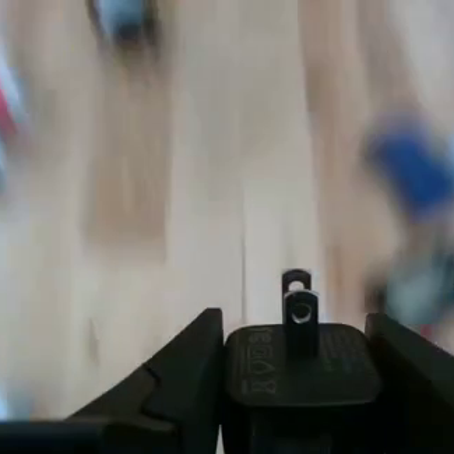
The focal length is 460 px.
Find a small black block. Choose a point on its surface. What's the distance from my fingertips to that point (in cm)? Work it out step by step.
Where the fingertips would meet: pixel (297, 332), depth ≈ 10.9 cm
Small black block: pixel (301, 372), depth ≈ 8.3 cm
Ahead = object depth - fingertip depth = 8.3 - 10.9 = -2.6 cm
Right of the fingertips ≈ -0.2 cm
Down from the fingertips ≈ 0.3 cm
Distance = √(ahead² + right² + down²) = √((-2.6)² + (-0.2)² + 0.3²) = 2.6 cm
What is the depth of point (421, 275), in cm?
25.3
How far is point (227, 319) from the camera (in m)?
0.24
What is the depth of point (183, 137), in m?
0.28
